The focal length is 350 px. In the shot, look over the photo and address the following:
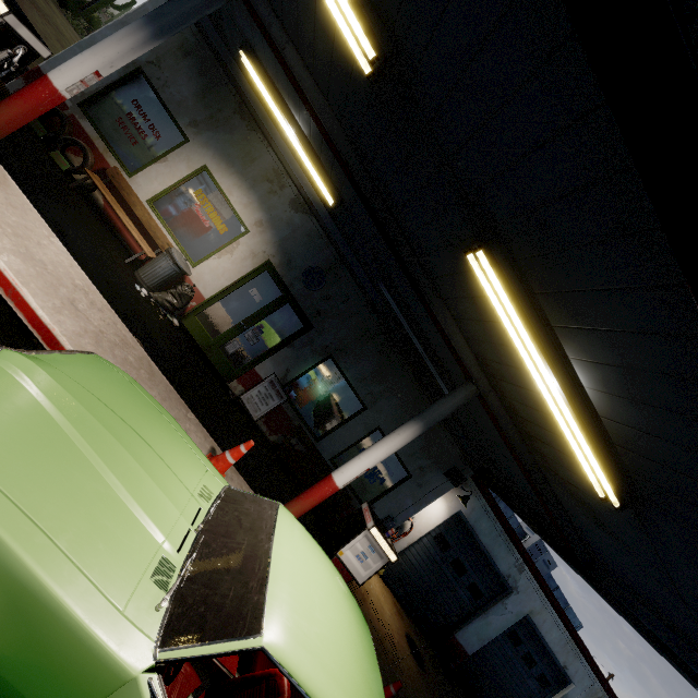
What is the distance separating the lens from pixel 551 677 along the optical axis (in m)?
12.2

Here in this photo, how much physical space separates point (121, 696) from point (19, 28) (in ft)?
20.6

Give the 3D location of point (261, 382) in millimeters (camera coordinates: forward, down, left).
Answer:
(8641, 824, 2174)

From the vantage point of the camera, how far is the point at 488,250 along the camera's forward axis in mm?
2988

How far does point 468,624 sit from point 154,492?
13.0m

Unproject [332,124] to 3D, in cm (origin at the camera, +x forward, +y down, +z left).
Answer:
(450, -289, 22)

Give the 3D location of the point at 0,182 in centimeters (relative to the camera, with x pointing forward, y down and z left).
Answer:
(456, -217, 456)

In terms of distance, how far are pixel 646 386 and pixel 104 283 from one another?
288 inches

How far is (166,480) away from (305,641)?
1.47 meters

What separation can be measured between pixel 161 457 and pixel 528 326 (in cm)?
331

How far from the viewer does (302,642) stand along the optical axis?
218cm

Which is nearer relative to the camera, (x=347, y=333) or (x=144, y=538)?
(x=144, y=538)

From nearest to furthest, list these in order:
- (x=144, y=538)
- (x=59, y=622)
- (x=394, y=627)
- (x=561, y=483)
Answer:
(x=59, y=622), (x=144, y=538), (x=561, y=483), (x=394, y=627)

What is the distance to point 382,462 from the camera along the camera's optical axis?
30.7 feet

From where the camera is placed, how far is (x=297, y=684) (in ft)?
6.57

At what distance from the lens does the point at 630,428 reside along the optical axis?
9.46 feet

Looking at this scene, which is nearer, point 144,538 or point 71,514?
point 71,514

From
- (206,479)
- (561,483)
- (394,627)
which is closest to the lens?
(206,479)

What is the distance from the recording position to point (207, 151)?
7883 mm

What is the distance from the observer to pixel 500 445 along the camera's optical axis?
679 centimetres

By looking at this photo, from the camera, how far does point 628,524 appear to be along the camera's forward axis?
12.9 ft

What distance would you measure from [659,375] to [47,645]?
11.9 feet

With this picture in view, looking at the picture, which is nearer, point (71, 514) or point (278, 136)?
point (71, 514)
